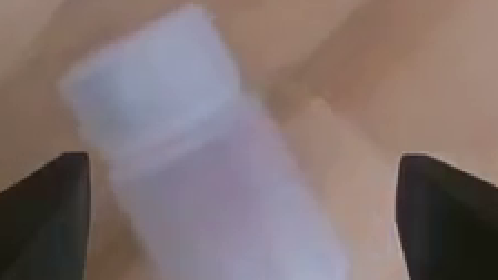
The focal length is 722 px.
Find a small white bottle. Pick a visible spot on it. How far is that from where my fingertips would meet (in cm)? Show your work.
Where the fingertips would meet: at (257, 178), depth ~ 10.9 cm
Small white bottle: at (205, 207), depth ~ 13.7 cm
Forward = object depth - fingertip depth = 13.7 - 10.9 = 2.8 cm
Right of the fingertips ~ -0.7 cm
Down from the fingertips ~ 1.1 cm
Straight-line distance = sqrt(forward**2 + right**2 + down**2) = sqrt(2.8**2 + (-0.7)**2 + 1.1**2) = 3.1 cm
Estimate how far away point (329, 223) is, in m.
0.142
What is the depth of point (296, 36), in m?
0.135
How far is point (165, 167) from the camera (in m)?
0.137
